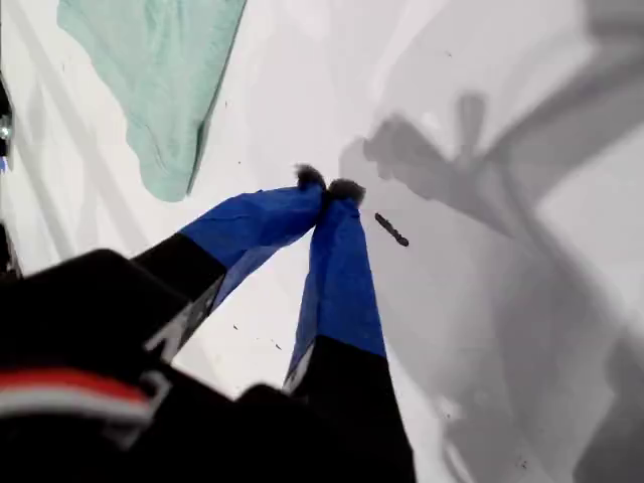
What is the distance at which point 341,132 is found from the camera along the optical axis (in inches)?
6.84

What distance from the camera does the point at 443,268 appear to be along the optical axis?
0.520 feet

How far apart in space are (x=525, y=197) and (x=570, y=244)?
0.053ft

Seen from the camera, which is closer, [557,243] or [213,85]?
[557,243]

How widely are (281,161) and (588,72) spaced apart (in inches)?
4.60

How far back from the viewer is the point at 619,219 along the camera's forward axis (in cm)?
11.8

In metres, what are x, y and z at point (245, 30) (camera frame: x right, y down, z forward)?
(-0.030, -0.085, 0.200)

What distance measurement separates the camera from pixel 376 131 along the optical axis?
0.532 ft

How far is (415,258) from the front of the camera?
0.17 meters

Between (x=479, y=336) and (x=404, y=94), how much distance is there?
7.9 centimetres

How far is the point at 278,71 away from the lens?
0.19m

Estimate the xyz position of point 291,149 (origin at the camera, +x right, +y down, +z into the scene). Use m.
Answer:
(-0.011, -0.037, 0.196)

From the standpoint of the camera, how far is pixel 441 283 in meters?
0.16

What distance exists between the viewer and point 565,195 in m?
0.13

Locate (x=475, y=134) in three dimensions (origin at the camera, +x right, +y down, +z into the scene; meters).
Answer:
(0.044, -0.030, 0.138)

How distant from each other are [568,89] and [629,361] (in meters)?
0.07

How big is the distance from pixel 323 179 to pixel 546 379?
3.95 inches

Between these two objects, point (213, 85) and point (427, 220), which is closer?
point (427, 220)

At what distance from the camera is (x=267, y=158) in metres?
0.21

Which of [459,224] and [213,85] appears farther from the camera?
[213,85]
